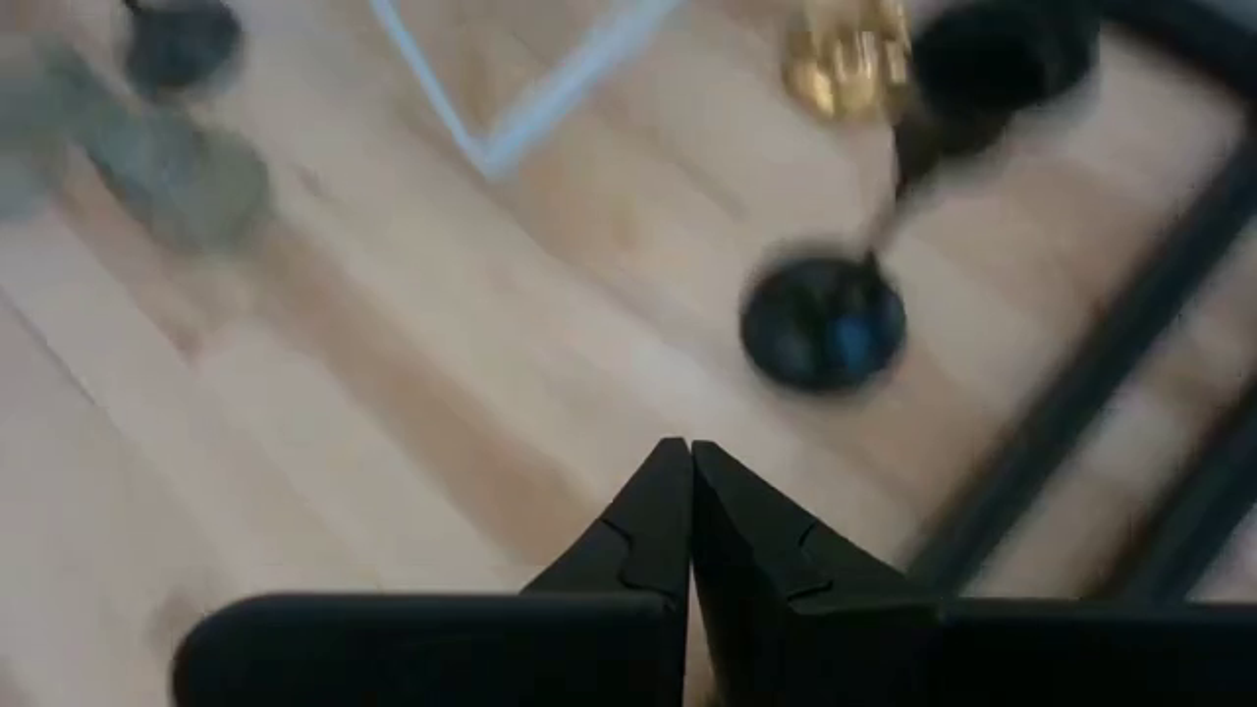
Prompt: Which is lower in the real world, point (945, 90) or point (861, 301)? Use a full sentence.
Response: Of point (945, 90) and point (861, 301), point (861, 301) is lower.

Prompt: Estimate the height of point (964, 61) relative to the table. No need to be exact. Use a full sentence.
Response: Measured up from the table, point (964, 61) is at 7in.

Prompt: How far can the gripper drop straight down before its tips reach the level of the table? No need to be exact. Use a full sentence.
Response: To bring its tips level with the table, the hand must descend 6in.

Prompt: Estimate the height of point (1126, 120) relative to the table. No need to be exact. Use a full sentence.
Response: Relative to the table, the height of point (1126, 120) is 0in.

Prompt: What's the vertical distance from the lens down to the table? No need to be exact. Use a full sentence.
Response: The lens's height over the table is 11in.

